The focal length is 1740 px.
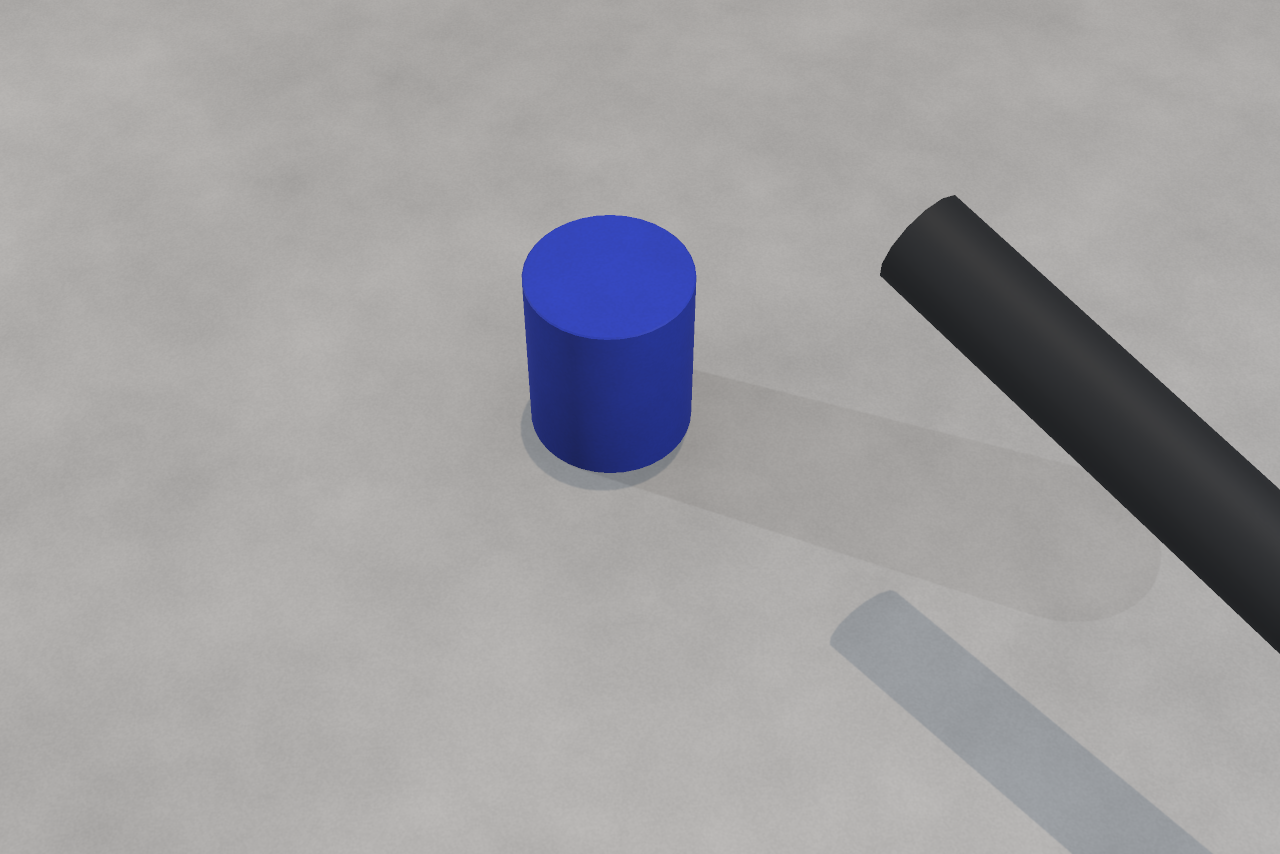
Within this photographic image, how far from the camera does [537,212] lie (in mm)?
518

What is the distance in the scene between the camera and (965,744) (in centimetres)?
40.4

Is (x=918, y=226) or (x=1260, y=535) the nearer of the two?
(x=1260, y=535)

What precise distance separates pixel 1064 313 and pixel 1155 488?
0.037 metres

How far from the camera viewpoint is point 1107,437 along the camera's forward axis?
0.320 metres

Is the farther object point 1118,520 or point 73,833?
point 1118,520

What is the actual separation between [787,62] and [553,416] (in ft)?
0.587

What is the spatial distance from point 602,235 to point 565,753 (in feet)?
0.422

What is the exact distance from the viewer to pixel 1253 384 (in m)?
0.475

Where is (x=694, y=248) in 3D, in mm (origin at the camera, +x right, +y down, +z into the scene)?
(16, -52, 508)

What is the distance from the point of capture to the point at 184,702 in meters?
0.411

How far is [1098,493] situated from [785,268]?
112 mm

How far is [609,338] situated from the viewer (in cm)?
41.5

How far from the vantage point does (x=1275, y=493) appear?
0.313 m

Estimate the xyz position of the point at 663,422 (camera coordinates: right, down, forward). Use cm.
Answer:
(0.6, -0.1, 44.6)

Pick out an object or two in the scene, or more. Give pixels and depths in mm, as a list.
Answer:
- cylinder [610, 341]: 415 mm

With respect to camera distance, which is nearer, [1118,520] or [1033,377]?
[1033,377]

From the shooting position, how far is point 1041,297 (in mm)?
329
